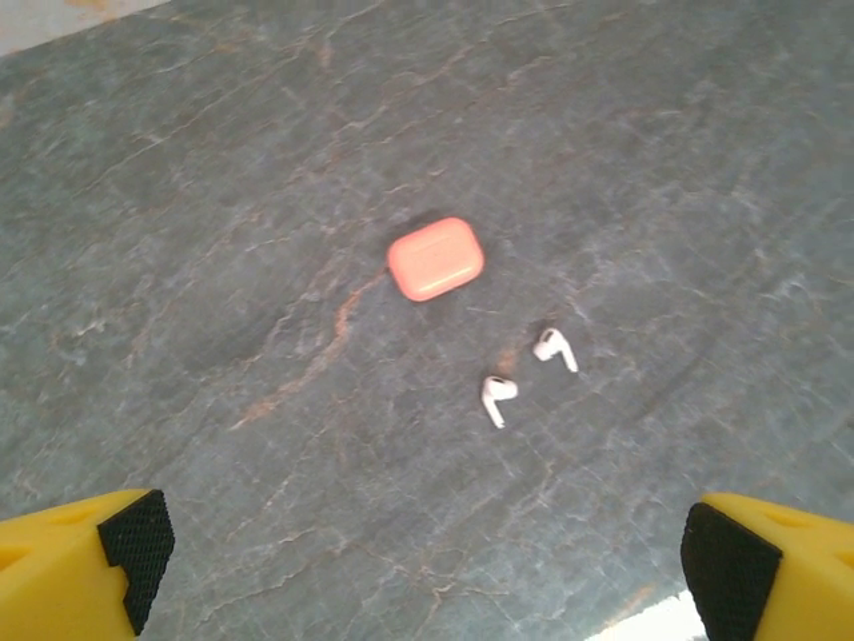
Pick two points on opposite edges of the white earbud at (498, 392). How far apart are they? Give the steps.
Physical span ~ 2.5 cm
Endpoints: (489, 414), (504, 379)
Span in pixels = sqrt((504 - 489)**2 + (414 - 379)**2) = 38 px
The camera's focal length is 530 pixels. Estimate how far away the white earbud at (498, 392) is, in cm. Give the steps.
Distance = focal length * physical span / span in pixels = 530 * 2.5 / 38 = 34.9 cm
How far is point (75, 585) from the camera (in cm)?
7.2
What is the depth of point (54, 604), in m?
0.068
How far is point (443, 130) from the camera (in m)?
0.377
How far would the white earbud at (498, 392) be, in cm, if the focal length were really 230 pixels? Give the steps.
Distance = focal length * physical span / span in pixels = 230 * 2.5 / 38 = 15.1 cm
